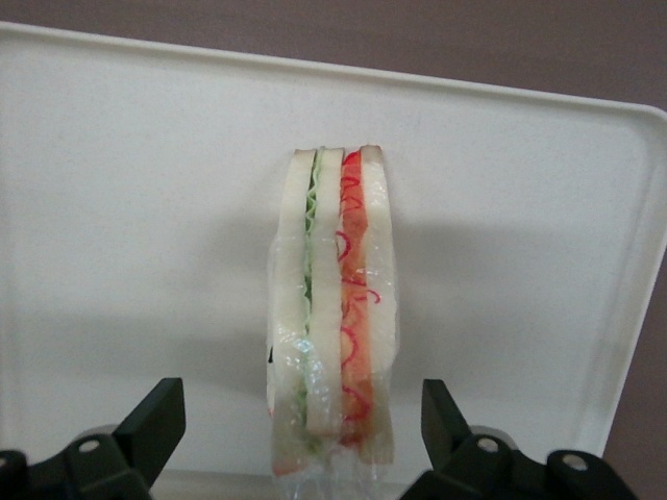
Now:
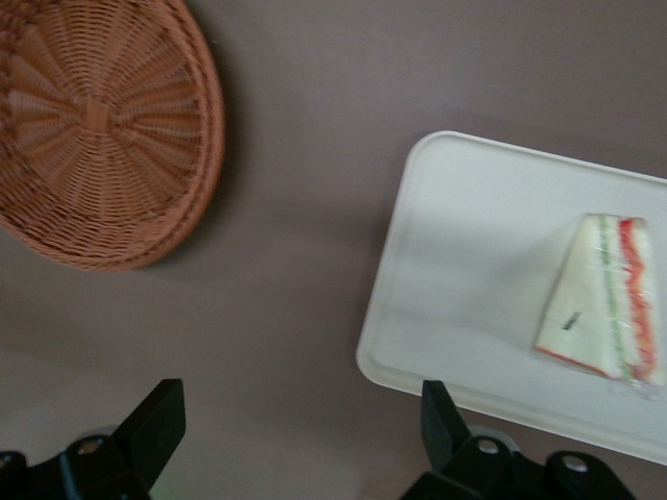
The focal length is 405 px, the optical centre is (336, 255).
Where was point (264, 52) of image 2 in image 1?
out of view
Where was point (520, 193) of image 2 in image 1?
[179, 130]
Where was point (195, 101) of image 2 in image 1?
out of view
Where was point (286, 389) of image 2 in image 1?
out of view
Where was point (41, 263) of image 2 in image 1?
out of view
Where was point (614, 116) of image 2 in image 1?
out of view
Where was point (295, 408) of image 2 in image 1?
out of view
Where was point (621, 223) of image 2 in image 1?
[346, 159]
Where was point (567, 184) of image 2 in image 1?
[250, 105]
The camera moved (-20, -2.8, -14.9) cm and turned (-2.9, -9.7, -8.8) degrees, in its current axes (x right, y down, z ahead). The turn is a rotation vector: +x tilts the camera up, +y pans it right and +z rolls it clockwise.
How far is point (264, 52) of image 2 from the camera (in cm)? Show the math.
Match in image 1: out of view, so can't triangulate
Estimated depth ≈ 36.8 cm
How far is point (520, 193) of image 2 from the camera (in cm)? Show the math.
Match in image 1: (179, 130)
Lens distortion: small
Without the rotation = (179, 130) rotated by (2.9, 9.7, 8.8) degrees = (273, 97)
Disparity in x = 273 − 520 = -247 px
Pixels from centre = 273 − 336 = -63 px
Depth = (focal length × move right − pixels from centre × move ahead) ÷ disparity = (405 × (-20) − (-63) × (-14.9)) ÷ (-247) = (-8100 − 938.7) ÷ (-247) = -9038.7 ÷ (-247) = 36.6 cm
